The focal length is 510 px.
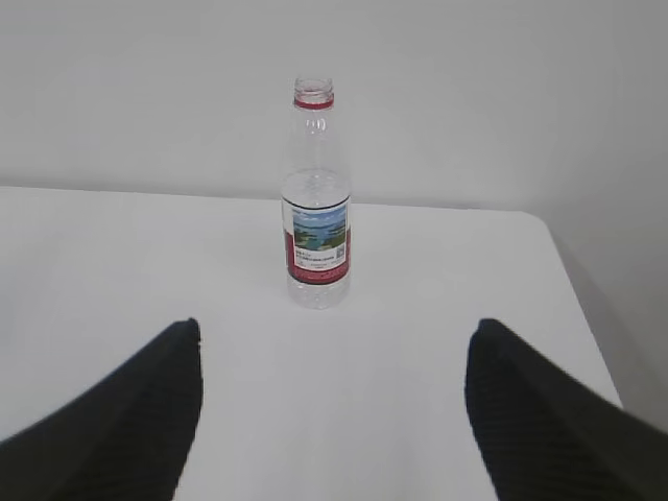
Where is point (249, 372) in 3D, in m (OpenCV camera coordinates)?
(-0.074, 0.121, 0.442)

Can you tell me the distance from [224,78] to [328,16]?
5.45 inches

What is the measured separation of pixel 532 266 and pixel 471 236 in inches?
2.95

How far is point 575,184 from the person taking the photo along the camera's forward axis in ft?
2.034

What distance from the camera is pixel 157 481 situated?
3.59 inches

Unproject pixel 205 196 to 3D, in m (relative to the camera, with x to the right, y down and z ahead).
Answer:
(-0.175, -0.047, 0.684)

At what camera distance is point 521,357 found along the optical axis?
97mm

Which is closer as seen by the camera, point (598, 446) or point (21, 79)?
point (598, 446)

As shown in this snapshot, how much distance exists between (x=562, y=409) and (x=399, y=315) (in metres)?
0.418

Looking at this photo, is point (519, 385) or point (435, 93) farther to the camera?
point (435, 93)

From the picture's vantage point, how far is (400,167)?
24.80 inches

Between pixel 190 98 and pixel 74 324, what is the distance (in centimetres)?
28.1

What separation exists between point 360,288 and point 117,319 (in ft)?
0.775

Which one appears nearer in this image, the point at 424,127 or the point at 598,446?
the point at 598,446

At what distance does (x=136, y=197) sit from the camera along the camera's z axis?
2.112ft

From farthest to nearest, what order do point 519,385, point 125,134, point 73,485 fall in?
point 125,134 > point 519,385 > point 73,485

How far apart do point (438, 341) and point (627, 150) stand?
12.90 inches

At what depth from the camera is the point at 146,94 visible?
606mm

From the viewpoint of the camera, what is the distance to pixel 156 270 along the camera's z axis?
0.542 metres

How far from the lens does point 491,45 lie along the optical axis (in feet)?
1.742

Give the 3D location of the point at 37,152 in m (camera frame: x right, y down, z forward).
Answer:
(-0.389, -0.102, 0.671)

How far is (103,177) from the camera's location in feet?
2.249

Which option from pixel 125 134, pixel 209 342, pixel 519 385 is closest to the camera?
pixel 519 385
